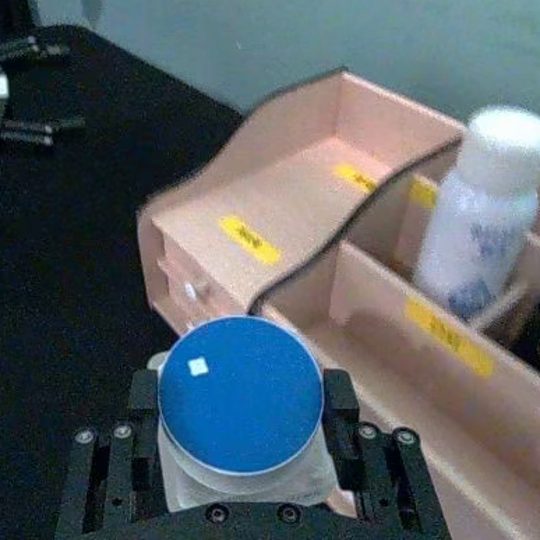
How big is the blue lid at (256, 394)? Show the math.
Physical size ≈ 4.5 cm
Edge pixels: (158, 394), (321, 394)
Size in the image = 321 - 158 = 163 px
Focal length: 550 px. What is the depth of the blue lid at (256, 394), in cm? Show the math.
Depth = focal length * physical size / size in the image = 550 * 4.5 / 163 = 15.2 cm
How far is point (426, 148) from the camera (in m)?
0.371
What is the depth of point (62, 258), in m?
0.456
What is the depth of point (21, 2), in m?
0.976
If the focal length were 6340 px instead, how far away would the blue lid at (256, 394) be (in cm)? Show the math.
Depth = focal length * physical size / size in the image = 6340 * 4.5 / 163 = 175.0 cm
